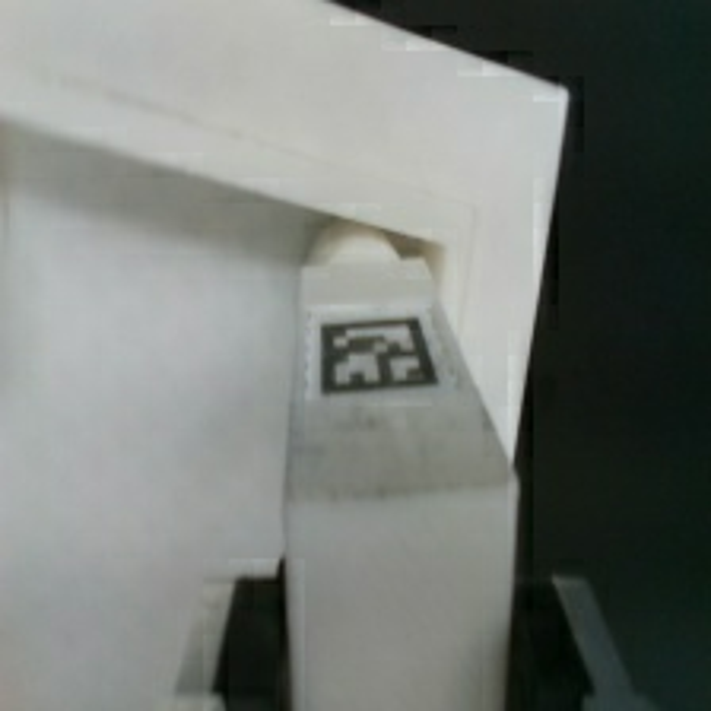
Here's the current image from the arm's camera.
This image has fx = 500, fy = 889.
Give the depth of the spot at pixel <538, 480> relative to the camera. Use a full sentence. -> In this image, the depth of the spot at pixel <538, 480> is roughly 7.1 inches.
Give the depth of the spot at pixel <461, 306> relative to the camera. Use a full sentence. -> In this image, the depth of the spot at pixel <461, 306> is roughly 5.3 inches.
Give the depth of the spot at pixel <14, 39> relative to the camera. Use a full sentence. -> In this image, the depth of the spot at pixel <14, 39> is roughly 4.4 inches.
Give the depth of the spot at pixel <661, 471> relative to the camera. Use a full sentence. -> In this image, the depth of the spot at pixel <661, 471> is roughly 7.3 inches.
Give the depth of the spot at pixel <503, 430> relative to the camera. Use a full sentence. -> In this image, the depth of the spot at pixel <503, 430> is roughly 5.6 inches.
Give the depth of the spot at pixel <223, 68> relative to the camera. Use a full sentence. -> In this image, the depth of the spot at pixel <223, 68> is roughly 4.6 inches.
Depth of the spot at pixel <176, 185> from the viewer? Use a full sentence. -> By my estimate, the spot at pixel <176, 185> is 5.8 inches from the camera.
